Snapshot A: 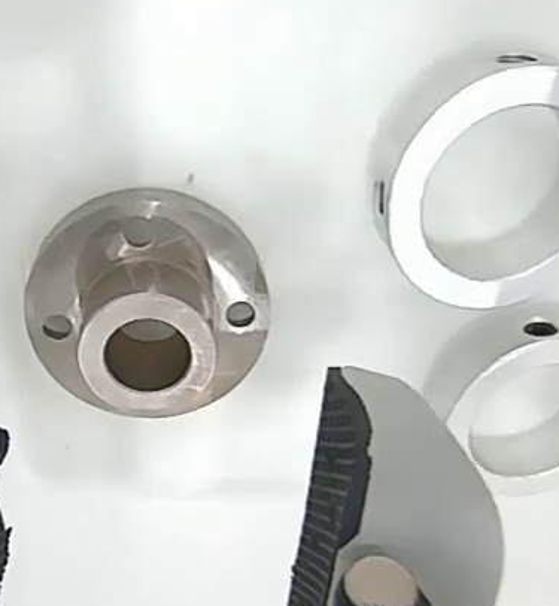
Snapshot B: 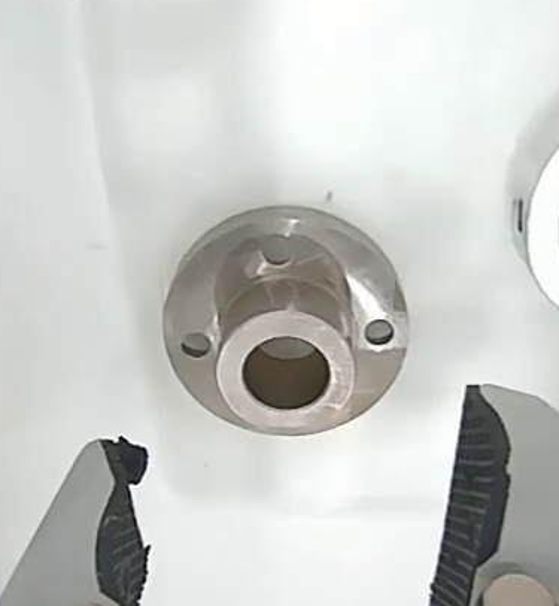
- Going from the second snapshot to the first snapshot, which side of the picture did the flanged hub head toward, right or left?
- left
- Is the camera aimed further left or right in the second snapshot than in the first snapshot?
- left
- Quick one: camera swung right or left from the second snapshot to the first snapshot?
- right
